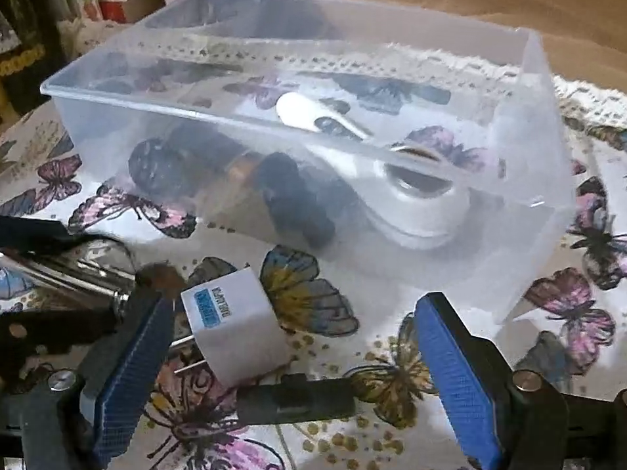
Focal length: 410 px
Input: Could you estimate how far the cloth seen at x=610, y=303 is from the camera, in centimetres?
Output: 15.1 centimetres
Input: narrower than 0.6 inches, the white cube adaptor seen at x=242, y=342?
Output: Nope
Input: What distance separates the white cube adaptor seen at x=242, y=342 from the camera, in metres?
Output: 0.135 metres
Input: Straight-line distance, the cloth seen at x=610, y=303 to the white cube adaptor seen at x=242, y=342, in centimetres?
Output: 17.7 centimetres
